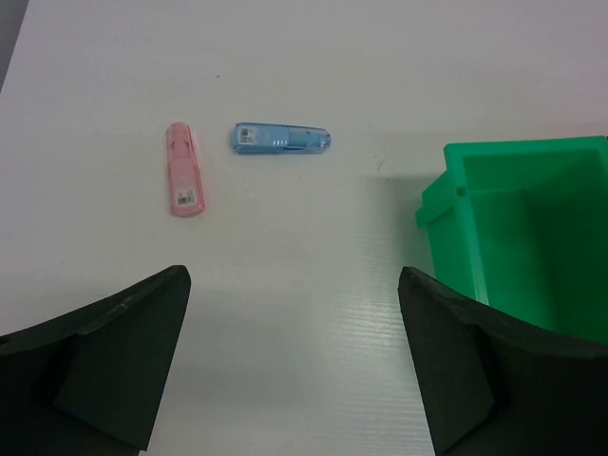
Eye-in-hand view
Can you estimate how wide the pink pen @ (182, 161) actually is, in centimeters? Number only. 2.5
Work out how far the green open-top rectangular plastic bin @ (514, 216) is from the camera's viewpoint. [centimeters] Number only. 31.9
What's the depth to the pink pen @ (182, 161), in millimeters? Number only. 310
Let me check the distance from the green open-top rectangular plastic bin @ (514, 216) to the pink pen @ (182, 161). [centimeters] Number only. 28.8
